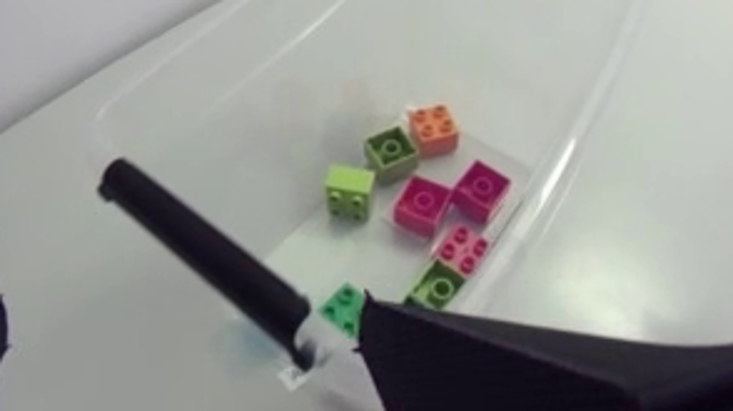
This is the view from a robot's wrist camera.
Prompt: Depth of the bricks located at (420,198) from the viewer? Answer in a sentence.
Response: The z-distance from the camera to the bricks located at (420,198) is 0.397 m.

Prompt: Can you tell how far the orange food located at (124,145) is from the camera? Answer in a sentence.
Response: I can't see the orange food here.

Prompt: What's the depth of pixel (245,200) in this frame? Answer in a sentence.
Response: Judging by eye, pixel (245,200) is 0.350 m from the camera.

